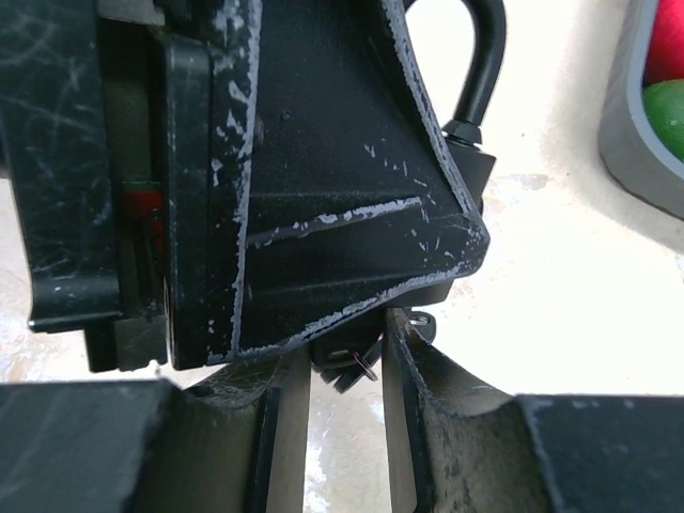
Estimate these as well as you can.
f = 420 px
checking depth order, the point at x=160, y=490 or the point at x=639, y=371 nearer the camera? It's the point at x=160, y=490.
closer one? the point at x=437, y=134 / the point at x=441, y=428 That would be the point at x=441, y=428.
What distance separates the point at x=481, y=82 from the camera? It's 11.0 cm away.
What is the distance between the point at x=441, y=428 and the point at x=91, y=199, measured point to point? About 4.8 cm, straight-line.
Depth of the point at x=105, y=185 from the viewer? Estimated at 5.0 cm.
